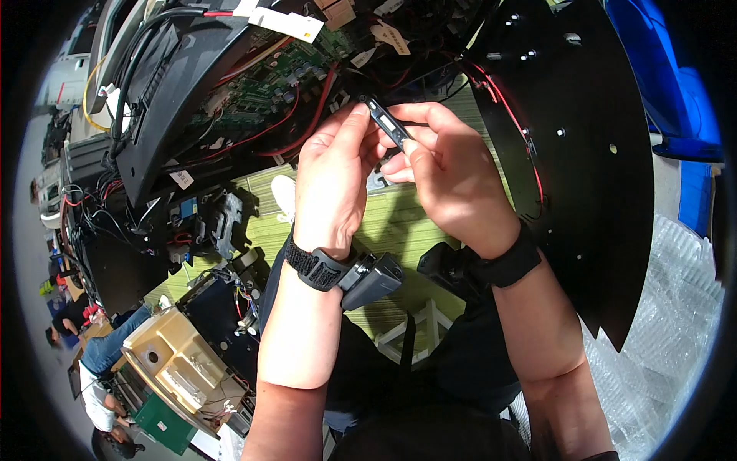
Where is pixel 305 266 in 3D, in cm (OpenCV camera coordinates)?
(-5.4, 2.9, 17.9)

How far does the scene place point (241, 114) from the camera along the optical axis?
172 mm

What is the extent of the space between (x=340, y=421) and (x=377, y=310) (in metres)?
0.490

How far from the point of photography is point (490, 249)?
0.486 ft

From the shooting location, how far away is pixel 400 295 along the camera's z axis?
0.787m

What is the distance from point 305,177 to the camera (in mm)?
174

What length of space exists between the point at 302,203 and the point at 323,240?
0.033 metres

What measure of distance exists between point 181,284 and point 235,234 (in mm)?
698

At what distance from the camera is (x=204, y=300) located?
22.44 inches

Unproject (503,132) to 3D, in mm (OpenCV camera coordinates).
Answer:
(188, -139, 286)

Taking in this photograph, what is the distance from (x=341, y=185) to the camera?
0.170m

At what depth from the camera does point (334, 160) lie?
170 millimetres

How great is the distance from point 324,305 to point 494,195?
16.4 cm

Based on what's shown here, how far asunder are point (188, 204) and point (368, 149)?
2.029 ft

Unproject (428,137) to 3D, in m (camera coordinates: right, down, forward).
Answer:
(0.047, -0.079, 0.191)

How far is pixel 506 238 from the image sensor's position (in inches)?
5.65

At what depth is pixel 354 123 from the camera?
0.588 feet
